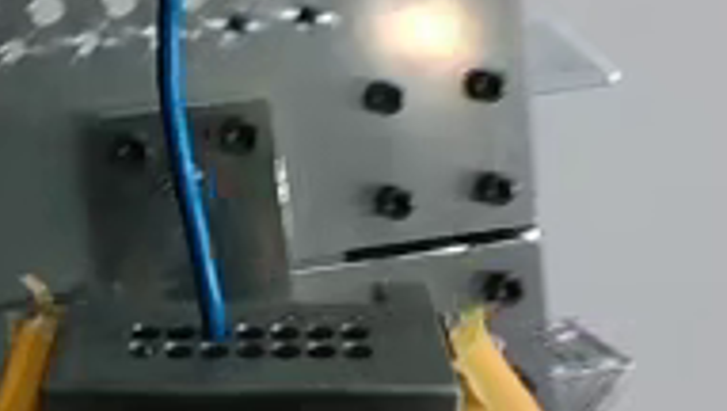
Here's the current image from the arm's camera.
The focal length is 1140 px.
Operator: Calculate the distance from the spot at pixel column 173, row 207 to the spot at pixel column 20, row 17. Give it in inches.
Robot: About 2.6 inches.
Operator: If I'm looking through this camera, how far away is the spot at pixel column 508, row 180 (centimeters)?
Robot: About 33.5 centimeters.
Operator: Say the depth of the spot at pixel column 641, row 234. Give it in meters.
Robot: About 0.383 meters.
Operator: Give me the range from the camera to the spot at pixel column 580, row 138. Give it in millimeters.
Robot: About 367 millimeters.
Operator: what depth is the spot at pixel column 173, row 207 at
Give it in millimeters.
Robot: About 309 millimeters.
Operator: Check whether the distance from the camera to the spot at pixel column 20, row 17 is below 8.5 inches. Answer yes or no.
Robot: No.
